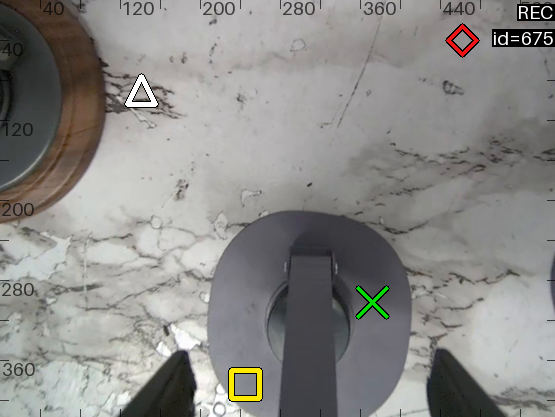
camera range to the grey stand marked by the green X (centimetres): 15.0
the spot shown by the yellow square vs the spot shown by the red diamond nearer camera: spot shown by the red diamond
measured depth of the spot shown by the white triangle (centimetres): 15.3
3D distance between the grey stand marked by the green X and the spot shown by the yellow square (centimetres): 6.0
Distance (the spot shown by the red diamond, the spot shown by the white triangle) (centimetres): 13.2
